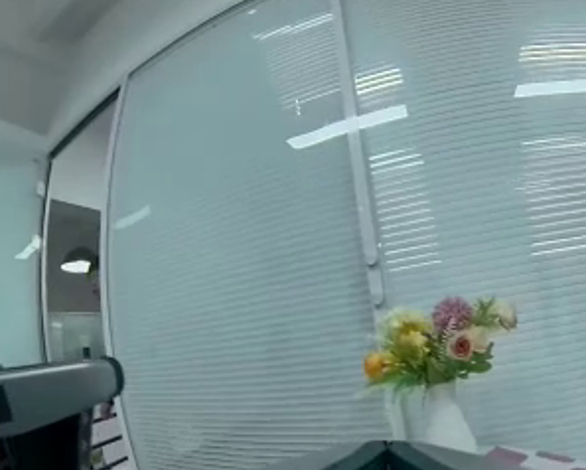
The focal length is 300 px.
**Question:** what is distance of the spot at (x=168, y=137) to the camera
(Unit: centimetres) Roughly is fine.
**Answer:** 116 centimetres

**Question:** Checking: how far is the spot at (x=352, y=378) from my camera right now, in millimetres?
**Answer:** 668 millimetres

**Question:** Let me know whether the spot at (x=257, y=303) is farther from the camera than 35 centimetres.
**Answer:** yes

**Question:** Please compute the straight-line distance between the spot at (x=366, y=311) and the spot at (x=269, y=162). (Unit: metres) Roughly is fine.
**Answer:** 0.51 metres

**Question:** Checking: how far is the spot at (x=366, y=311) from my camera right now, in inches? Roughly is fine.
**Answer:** 27 inches

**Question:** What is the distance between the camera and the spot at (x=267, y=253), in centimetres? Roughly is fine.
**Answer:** 85 centimetres

